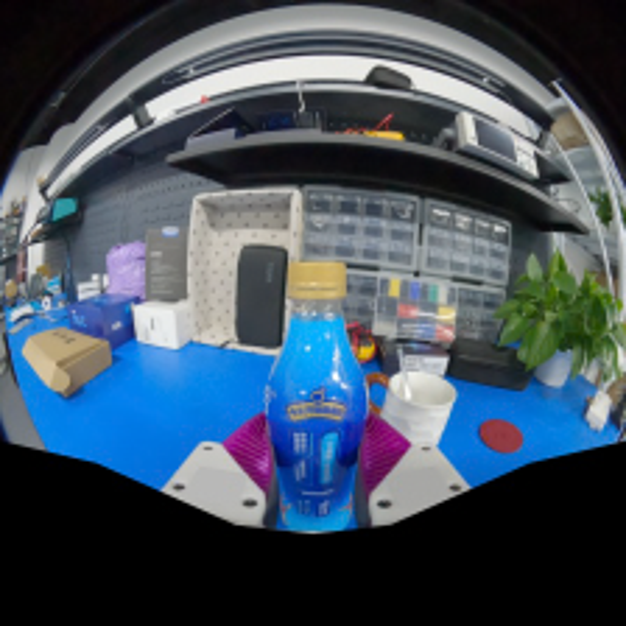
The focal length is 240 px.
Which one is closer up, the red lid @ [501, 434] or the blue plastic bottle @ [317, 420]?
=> The blue plastic bottle.
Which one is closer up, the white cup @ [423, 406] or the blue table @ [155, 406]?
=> The white cup.
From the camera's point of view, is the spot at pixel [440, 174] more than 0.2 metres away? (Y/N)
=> Y.
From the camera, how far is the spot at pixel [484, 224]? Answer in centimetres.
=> 48 centimetres.
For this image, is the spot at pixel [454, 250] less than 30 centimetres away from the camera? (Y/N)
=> N.
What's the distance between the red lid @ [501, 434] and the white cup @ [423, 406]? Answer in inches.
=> 8 inches.
